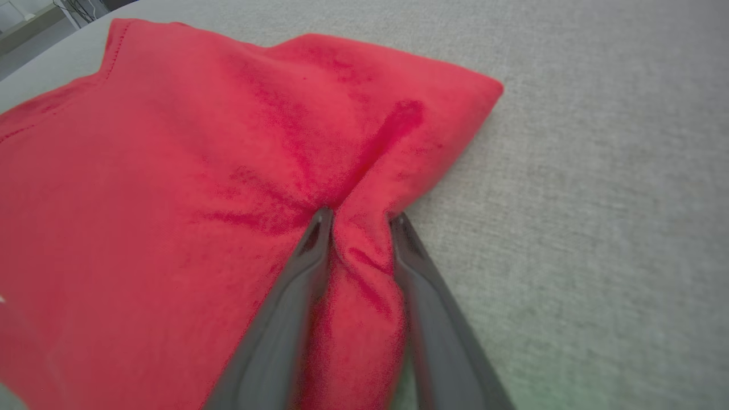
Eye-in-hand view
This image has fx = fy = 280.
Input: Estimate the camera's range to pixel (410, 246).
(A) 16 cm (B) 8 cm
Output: B
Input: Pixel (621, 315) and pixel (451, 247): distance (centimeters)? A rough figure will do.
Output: 5 cm.
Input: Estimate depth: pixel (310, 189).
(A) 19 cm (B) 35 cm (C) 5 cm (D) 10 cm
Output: D
